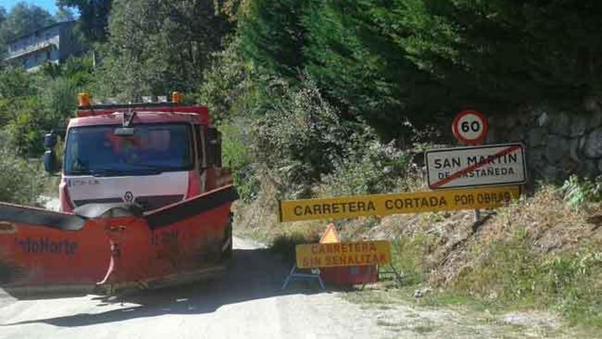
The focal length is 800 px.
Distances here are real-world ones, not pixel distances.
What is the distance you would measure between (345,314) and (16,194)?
17963 mm

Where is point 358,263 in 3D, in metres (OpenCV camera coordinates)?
(0.79, 1.30, 11.05)

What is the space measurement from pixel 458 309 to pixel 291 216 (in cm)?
296

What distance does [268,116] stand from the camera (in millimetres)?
21844

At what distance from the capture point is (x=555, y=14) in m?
8.87

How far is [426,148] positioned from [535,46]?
180 inches

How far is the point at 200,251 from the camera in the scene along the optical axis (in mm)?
11078

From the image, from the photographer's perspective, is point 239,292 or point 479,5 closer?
point 479,5

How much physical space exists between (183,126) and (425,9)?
4.13 m

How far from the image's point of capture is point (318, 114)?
18.5 m

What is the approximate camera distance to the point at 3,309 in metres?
11.2

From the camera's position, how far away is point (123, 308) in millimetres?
10859

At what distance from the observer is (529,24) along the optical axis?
29.8 ft

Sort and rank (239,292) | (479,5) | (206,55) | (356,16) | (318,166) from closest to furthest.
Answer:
(479,5) < (239,292) < (356,16) < (318,166) < (206,55)

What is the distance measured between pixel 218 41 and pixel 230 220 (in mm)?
32584

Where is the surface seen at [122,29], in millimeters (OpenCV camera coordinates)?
(-10510, -8199, 46844)

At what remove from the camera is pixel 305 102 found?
18.6 metres

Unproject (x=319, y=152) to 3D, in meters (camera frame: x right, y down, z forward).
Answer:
(0.45, -0.41, 19.11)

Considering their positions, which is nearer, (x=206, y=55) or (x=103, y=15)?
(x=206, y=55)

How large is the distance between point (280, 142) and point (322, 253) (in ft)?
29.8

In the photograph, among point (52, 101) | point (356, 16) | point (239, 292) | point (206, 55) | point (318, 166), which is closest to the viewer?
point (239, 292)

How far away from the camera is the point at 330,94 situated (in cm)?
1808

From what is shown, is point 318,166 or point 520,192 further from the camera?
point 318,166
